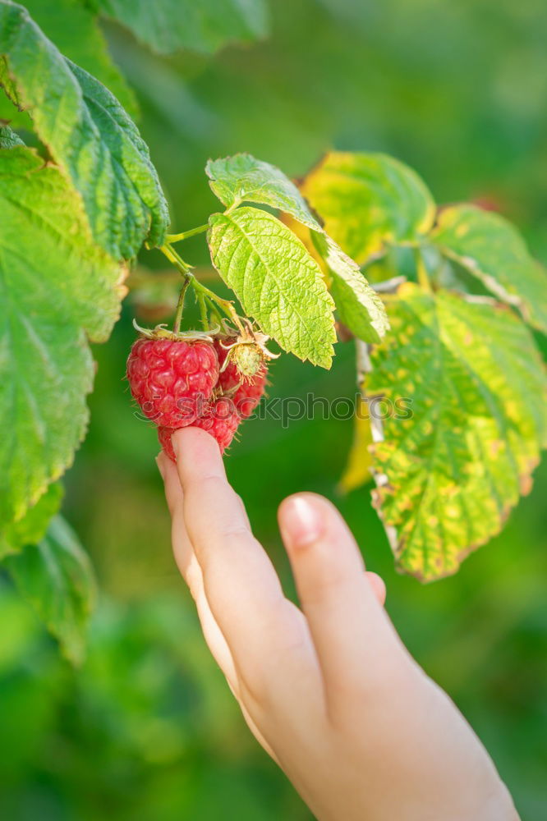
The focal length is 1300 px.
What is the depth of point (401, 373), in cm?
31.8
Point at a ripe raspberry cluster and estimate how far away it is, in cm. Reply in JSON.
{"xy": [196, 383], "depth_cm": 27.5}
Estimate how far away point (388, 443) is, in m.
0.31
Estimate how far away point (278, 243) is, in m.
0.26
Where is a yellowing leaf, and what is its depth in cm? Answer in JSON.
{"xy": [368, 202], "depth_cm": 36.1}
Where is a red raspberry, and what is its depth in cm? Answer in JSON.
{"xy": [172, 378], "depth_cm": 27.1}
